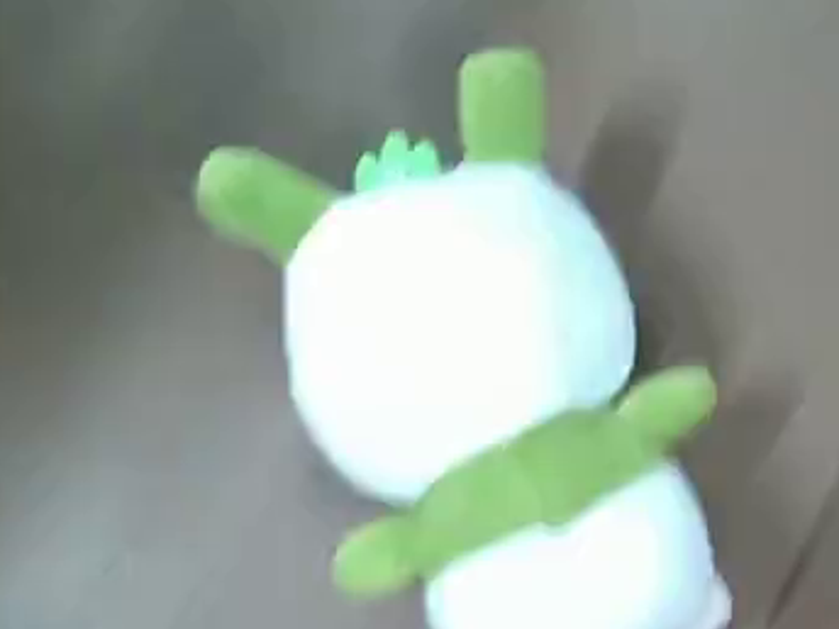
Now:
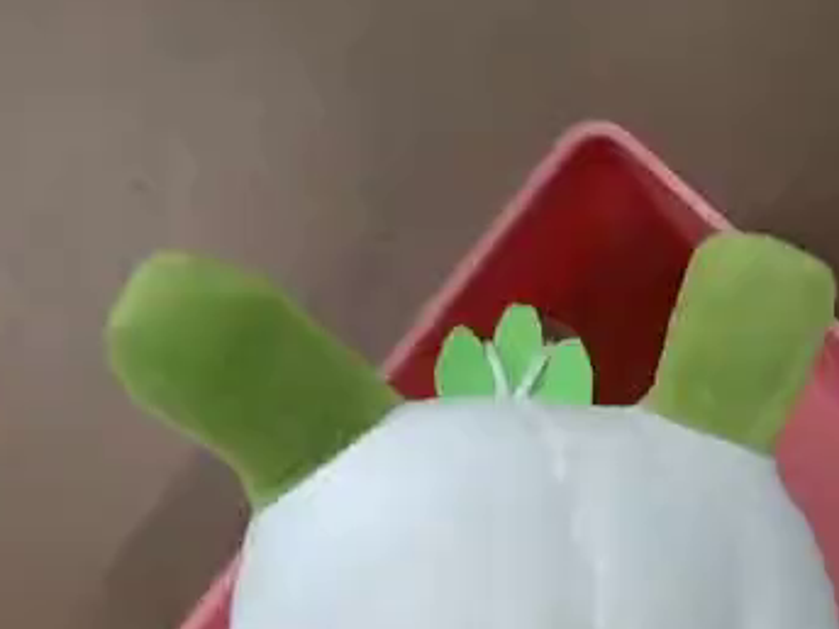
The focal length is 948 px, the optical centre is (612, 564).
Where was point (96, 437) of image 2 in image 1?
out of view
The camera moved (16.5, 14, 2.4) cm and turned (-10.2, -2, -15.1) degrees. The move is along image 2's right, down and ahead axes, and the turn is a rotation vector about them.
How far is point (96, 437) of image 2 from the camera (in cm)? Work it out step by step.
Match in image 1: out of view, so can't triangulate
Estimated depth: about 41.3 cm
